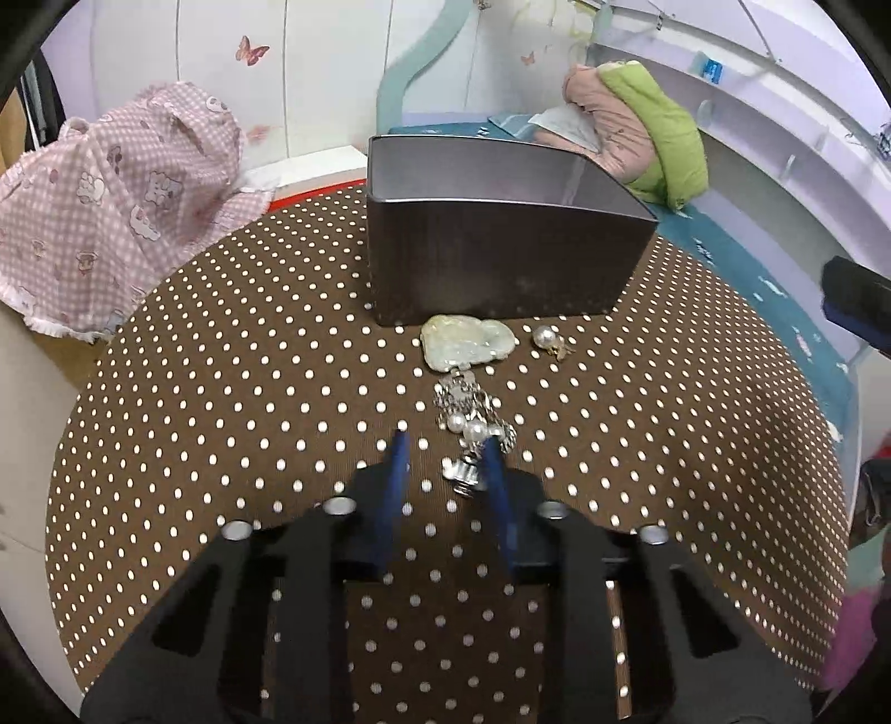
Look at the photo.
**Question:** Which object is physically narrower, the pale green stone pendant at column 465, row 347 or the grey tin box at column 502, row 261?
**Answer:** the pale green stone pendant

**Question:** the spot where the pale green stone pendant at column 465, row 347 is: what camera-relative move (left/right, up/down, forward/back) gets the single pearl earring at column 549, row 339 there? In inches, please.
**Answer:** left 1.6 inches; down 0.2 inches; back 0.4 inches

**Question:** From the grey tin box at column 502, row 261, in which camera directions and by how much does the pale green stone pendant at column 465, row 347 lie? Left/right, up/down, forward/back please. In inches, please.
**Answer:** left 0.6 inches; down 1.5 inches; forward 0.3 inches

